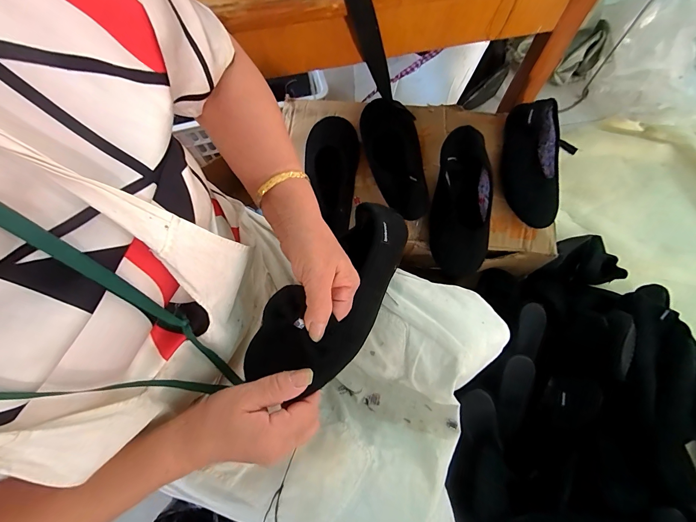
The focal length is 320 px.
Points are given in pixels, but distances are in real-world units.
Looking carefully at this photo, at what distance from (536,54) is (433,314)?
0.508 meters

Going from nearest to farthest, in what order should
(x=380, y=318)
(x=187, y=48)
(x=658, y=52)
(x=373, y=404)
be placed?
1. (x=187, y=48)
2. (x=380, y=318)
3. (x=373, y=404)
4. (x=658, y=52)

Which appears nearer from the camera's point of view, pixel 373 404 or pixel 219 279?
pixel 219 279

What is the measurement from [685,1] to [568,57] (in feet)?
1.215

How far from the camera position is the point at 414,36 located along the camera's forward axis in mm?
478

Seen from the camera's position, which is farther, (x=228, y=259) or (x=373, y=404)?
(x=373, y=404)

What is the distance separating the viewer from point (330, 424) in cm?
38.5

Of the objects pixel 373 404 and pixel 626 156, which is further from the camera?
pixel 626 156

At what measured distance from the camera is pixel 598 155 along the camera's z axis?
37.23 inches

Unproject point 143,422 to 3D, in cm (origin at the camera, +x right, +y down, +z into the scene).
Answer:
(-16.2, 12.8, 25.3)

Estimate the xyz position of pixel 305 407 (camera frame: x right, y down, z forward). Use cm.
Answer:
(-3.8, 13.0, 28.6)

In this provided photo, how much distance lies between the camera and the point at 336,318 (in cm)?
30.1

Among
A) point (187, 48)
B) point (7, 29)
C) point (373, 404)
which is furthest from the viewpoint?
point (373, 404)

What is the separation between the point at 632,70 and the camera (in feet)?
2.987

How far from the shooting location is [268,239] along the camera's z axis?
1.395 ft

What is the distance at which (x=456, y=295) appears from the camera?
1.403 ft

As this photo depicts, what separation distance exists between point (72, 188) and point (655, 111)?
4.565 ft

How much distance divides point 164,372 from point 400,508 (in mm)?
278

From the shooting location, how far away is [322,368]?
0.295 m

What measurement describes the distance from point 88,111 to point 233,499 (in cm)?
39.4

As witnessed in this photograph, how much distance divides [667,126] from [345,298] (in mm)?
1191

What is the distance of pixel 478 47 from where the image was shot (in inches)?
31.61

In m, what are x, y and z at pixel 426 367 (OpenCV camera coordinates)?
(0.095, 0.128, 0.387)
